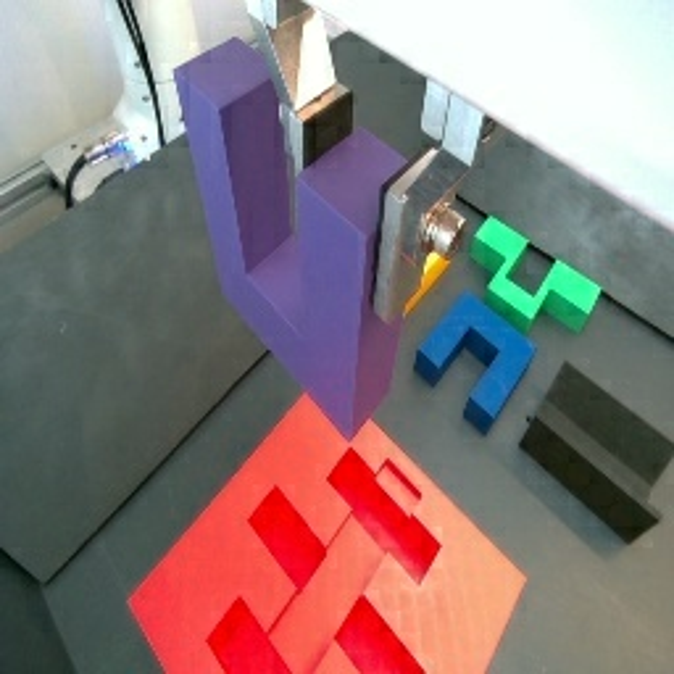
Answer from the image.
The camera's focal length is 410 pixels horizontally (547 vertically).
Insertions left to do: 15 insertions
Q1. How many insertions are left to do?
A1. There are 15 insertions left to do.

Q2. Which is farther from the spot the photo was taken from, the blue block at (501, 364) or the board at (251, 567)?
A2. The blue block is farther.

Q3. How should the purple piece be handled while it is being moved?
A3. Grip it firmly and keep it steady.

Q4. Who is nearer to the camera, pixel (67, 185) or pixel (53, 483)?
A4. Pixel (53, 483) is nearer.

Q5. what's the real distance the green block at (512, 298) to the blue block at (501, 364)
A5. Just about 8.4 centimeters.

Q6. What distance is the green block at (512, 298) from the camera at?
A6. I'd say 51.3 centimeters.

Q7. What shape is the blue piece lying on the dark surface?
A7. The blue piece is shaped like a blocky letter U.

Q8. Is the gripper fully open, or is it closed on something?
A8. Closed on a purple piece.

